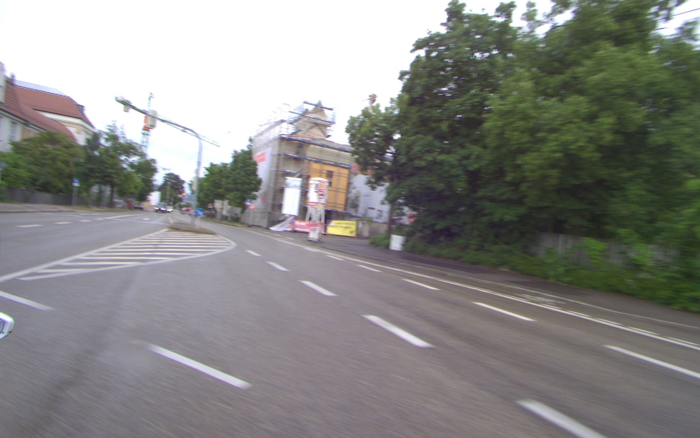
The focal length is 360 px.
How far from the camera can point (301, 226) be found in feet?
139

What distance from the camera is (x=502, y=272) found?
57.9ft

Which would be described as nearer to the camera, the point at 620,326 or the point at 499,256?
the point at 620,326

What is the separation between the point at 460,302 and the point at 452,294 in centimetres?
111

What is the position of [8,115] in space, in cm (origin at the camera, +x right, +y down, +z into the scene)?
(-3830, -1215, 4011)

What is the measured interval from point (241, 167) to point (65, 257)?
125 ft

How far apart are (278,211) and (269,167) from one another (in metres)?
5.68

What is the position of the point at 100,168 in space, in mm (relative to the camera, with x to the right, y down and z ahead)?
(-27461, -6343, 39346)

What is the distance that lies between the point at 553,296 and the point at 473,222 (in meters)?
9.28

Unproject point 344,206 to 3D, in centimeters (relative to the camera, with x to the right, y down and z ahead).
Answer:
(-100, -291, 4923)

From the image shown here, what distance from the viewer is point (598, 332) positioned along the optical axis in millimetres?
7534

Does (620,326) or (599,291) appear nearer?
(620,326)

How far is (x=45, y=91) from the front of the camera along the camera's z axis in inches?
2617

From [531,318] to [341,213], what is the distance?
43409 millimetres

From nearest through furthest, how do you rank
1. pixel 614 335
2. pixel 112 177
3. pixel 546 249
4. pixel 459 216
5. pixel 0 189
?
pixel 614 335 → pixel 546 249 → pixel 459 216 → pixel 0 189 → pixel 112 177

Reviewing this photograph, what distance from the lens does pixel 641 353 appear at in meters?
6.26

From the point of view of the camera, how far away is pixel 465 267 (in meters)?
19.1

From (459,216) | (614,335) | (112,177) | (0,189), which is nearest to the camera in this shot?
(614,335)

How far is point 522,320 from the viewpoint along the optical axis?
776 centimetres

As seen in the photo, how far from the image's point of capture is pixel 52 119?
6467cm

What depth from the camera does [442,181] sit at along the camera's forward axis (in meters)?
19.6

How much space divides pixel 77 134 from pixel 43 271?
3035 inches

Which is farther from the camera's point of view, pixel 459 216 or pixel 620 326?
pixel 459 216
